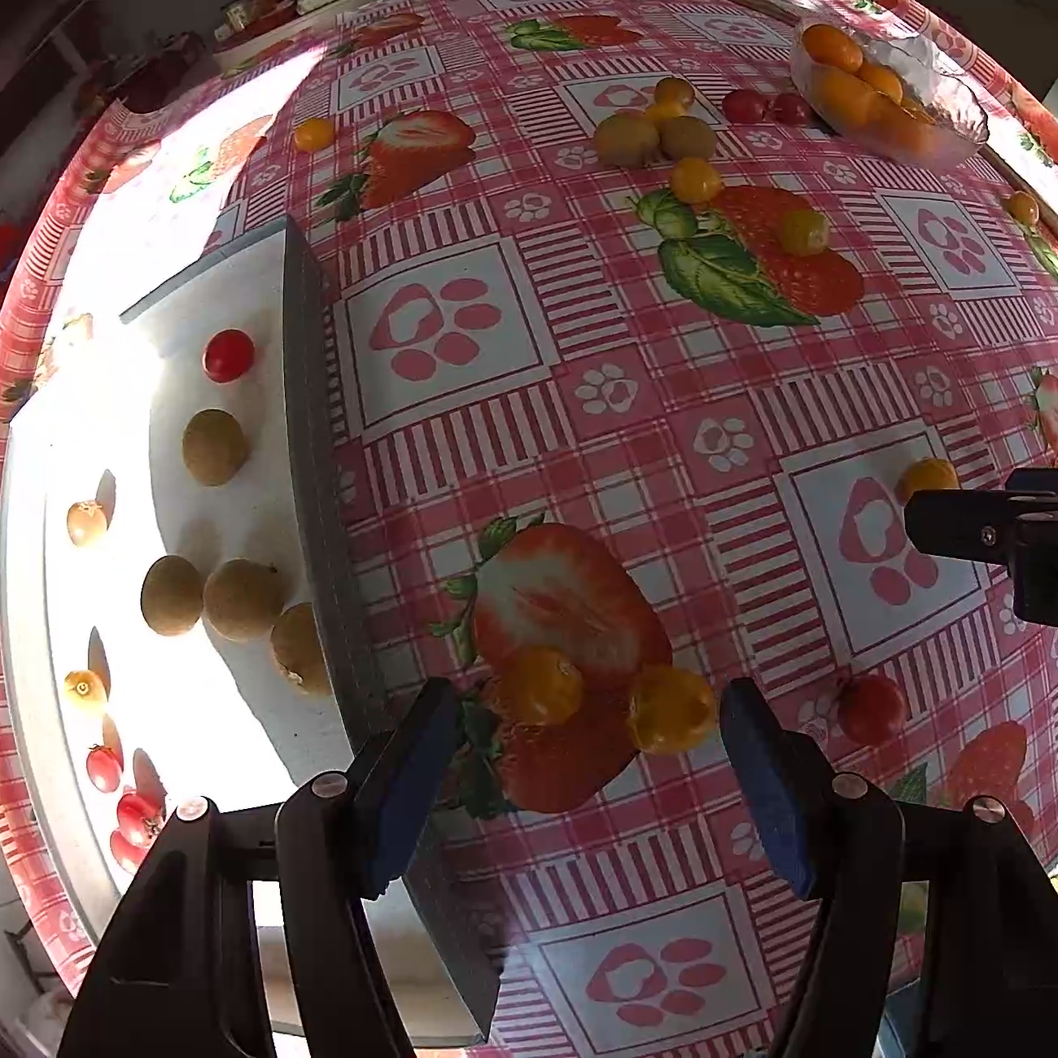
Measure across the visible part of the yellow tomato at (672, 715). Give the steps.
True size ~ 2.3 cm
Endpoints: (669, 753), (676, 667)
Size in pixels = sqrt((676 - 669)**2 + (753 - 667)**2) = 86 px
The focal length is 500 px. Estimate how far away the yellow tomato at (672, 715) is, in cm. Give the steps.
Depth = focal length * true size / size in pixels = 500 * 2.3 / 86 = 13.4 cm
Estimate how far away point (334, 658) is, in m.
0.11
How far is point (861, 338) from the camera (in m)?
0.16
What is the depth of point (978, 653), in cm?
14.2
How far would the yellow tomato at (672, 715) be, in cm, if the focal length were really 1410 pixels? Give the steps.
Depth = focal length * true size / size in pixels = 1410 * 2.3 / 86 = 37.7 cm
